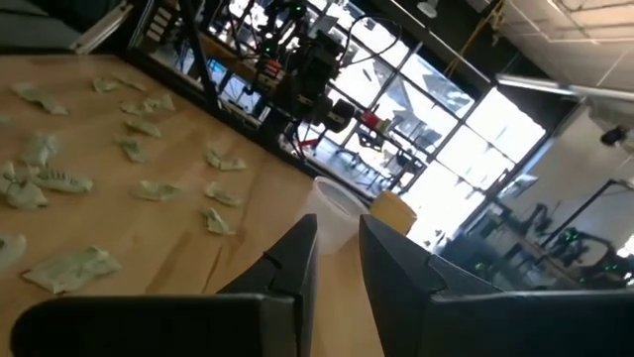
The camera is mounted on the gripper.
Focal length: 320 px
the paper @ (x=66, y=272) gripper-relative location:
left: 19.5 centimeters, down: 9.4 centimeters and forward: 10.1 centimeters
